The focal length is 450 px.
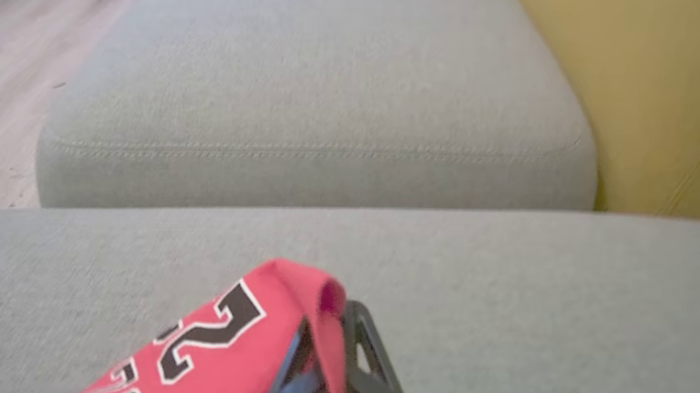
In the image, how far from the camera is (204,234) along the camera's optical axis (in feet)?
0.876

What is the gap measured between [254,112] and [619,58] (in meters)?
0.351

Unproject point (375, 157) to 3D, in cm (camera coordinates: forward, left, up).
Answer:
(41.7, -2.2, 3.4)

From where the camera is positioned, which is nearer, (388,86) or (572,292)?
(572,292)

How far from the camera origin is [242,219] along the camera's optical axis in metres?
0.281

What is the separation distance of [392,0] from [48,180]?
0.432 m

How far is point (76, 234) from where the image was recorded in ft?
0.855

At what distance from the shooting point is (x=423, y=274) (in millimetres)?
248

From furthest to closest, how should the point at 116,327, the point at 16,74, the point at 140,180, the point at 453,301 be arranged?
the point at 16,74 → the point at 140,180 → the point at 453,301 → the point at 116,327

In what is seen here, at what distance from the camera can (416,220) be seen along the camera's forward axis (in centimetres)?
28.9

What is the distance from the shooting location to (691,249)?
28.6cm

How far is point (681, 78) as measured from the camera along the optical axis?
389 millimetres

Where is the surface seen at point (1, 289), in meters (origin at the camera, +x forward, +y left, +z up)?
(0.224, 0.184, -0.047)

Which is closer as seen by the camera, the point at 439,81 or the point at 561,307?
the point at 561,307

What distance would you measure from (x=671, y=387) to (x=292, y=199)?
1.003 ft

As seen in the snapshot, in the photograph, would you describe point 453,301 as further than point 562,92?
No

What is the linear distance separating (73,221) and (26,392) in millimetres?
122

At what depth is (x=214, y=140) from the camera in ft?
1.366

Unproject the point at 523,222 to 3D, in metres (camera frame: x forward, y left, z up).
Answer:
(0.297, -0.111, -0.017)

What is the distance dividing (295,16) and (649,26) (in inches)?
13.51

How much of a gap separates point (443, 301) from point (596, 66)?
15.36 inches

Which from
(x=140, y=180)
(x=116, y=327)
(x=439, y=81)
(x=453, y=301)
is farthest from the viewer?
(x=439, y=81)

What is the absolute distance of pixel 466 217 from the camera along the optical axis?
0.295 meters
